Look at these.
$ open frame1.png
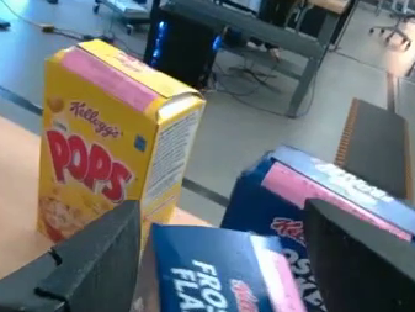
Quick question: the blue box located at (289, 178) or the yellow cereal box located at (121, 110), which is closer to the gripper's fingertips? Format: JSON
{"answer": "blue box"}
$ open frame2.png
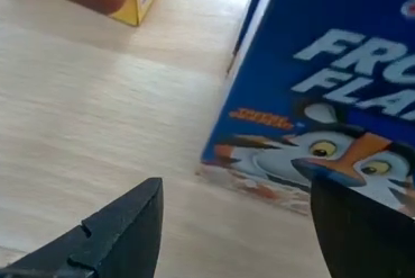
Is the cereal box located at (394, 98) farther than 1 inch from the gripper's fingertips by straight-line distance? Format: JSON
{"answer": true}
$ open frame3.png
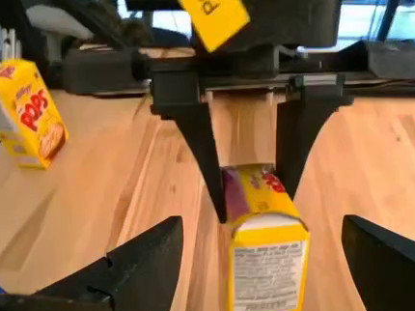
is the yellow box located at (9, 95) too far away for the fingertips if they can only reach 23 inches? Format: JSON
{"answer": false}
